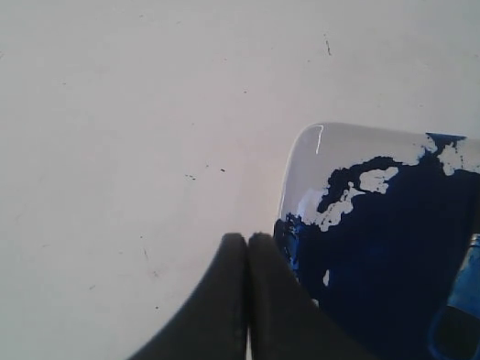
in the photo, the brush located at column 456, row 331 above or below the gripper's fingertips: Below.
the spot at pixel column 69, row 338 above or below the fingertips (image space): Below.
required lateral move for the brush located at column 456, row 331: Right.
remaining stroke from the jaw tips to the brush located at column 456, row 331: 9.1 cm.
